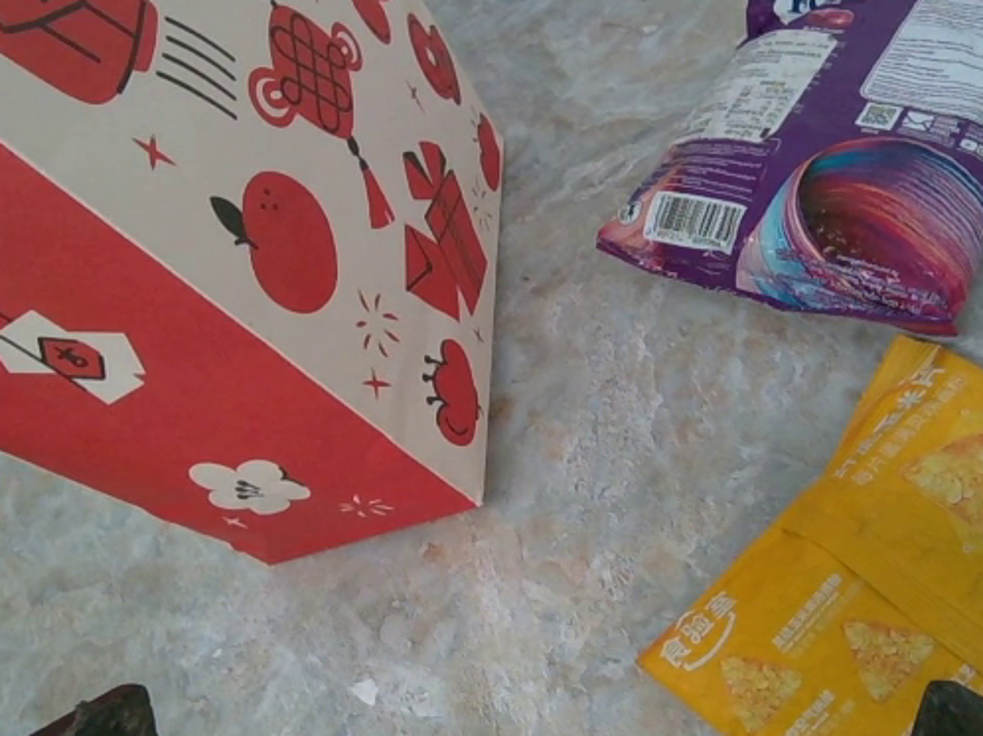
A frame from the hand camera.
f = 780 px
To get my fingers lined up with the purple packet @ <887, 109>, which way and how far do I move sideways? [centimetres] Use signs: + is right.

11.9

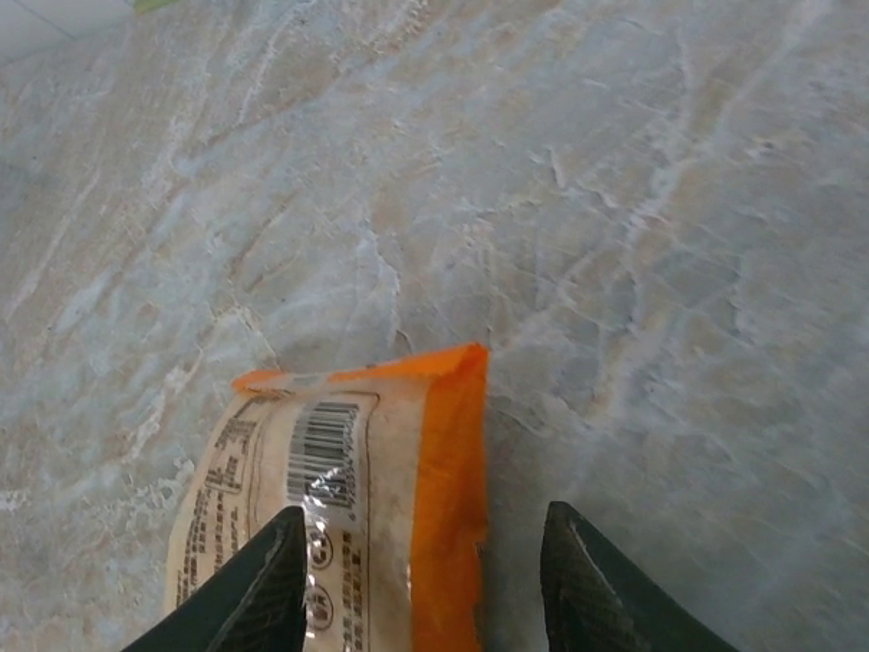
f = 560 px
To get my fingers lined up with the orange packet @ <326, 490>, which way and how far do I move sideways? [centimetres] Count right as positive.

-1.8

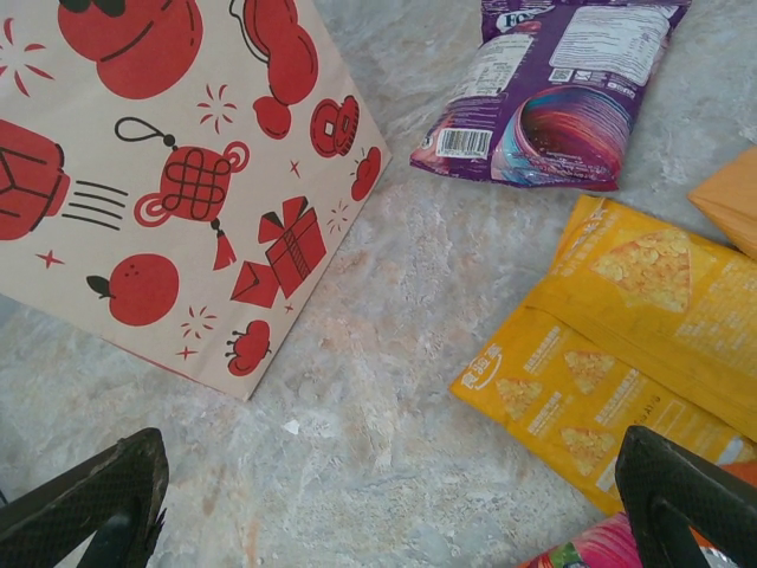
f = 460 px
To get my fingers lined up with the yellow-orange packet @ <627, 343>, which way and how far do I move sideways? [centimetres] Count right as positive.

10.4

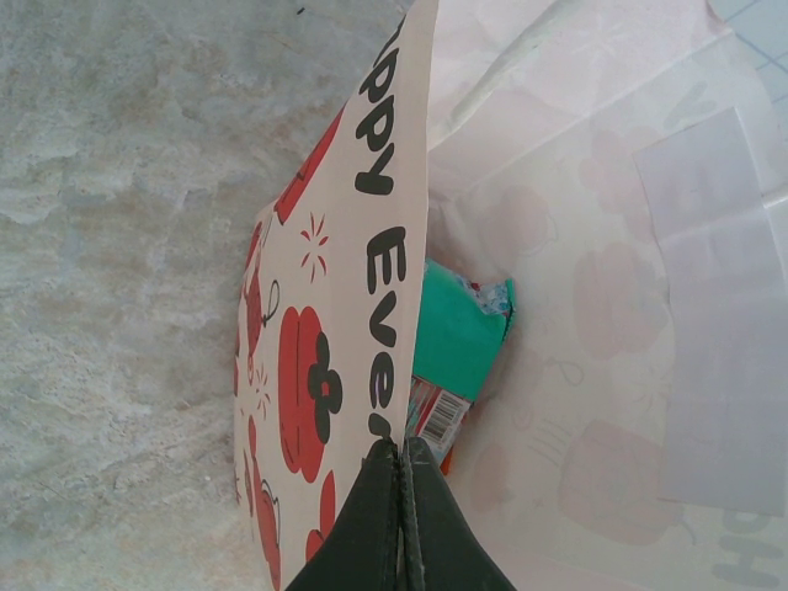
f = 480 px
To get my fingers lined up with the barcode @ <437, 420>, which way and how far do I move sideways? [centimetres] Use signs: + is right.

2.4

